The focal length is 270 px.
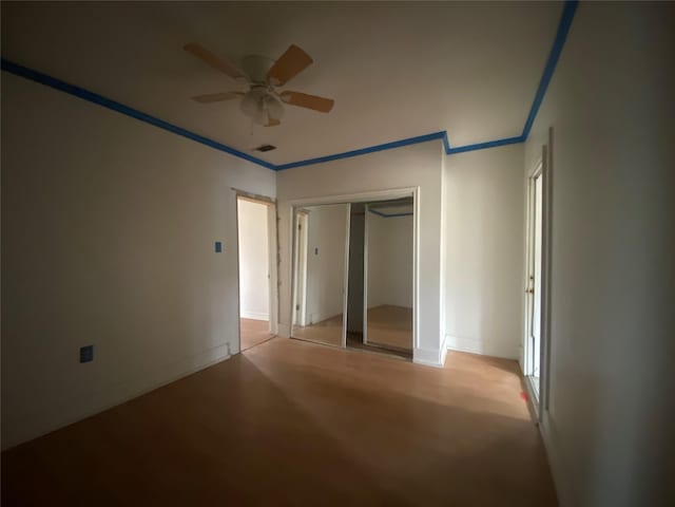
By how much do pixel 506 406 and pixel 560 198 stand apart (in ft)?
5.72

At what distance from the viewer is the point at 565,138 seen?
149 cm

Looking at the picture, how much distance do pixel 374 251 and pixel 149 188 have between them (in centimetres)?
263

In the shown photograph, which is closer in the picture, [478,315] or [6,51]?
[6,51]

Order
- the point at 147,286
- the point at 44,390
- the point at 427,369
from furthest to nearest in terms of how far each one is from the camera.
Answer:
the point at 427,369 → the point at 147,286 → the point at 44,390

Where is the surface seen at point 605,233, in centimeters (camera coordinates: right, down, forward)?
(99, -7, 99)

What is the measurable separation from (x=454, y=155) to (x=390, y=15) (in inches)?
90.1

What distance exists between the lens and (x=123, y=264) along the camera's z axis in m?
2.32

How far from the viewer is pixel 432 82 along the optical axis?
2029mm

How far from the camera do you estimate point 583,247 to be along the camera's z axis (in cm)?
120

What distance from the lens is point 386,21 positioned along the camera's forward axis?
1.47 metres

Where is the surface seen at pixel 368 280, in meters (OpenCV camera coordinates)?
(0.42, 0.37, 3.65)

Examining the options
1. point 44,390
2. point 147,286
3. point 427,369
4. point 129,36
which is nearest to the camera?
point 129,36

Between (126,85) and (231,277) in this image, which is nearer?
(126,85)

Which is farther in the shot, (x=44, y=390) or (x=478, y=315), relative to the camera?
(x=478, y=315)

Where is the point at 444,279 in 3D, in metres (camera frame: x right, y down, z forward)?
(1.32, 0.32, 3.31)

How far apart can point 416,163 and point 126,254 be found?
9.87 ft

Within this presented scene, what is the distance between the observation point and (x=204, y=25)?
152 centimetres

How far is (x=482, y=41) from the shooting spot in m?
1.62

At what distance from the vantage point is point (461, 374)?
280 cm

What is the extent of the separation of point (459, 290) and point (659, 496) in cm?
283

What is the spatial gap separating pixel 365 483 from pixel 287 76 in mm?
2426

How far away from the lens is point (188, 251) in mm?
2822
